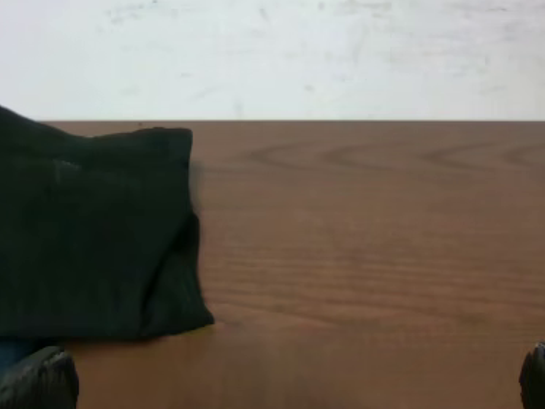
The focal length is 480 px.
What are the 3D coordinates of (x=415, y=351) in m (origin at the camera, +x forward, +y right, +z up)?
(0.300, 0.093, -0.095)

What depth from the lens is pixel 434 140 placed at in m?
0.556

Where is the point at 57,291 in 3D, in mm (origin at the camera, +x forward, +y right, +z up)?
(273, -120, -49)

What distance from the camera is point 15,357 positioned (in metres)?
0.261

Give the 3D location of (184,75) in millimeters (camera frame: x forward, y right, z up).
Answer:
(586, -106, 158)

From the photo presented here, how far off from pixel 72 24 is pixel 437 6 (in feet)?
1.382

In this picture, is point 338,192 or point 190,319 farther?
point 338,192

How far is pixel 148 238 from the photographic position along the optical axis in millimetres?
323

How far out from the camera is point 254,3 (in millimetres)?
535

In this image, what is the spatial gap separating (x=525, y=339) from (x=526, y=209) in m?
0.171

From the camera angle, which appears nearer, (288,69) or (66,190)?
(66,190)

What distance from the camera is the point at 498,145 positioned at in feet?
1.791

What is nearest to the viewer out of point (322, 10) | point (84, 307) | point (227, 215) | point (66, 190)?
point (84, 307)

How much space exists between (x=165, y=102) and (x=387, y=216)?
330 mm

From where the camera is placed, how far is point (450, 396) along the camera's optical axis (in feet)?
0.892

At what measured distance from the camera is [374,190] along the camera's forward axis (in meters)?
0.466

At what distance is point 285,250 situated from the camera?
0.391 metres

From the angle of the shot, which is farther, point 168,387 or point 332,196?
point 332,196

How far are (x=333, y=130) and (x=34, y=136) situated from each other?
1.081 feet

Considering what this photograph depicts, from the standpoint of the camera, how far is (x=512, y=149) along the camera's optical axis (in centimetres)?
53.4

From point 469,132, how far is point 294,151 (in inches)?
8.93

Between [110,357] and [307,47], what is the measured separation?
0.405m

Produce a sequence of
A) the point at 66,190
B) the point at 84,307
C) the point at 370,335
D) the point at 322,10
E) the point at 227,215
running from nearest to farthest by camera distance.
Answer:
the point at 84,307 → the point at 370,335 → the point at 66,190 → the point at 227,215 → the point at 322,10
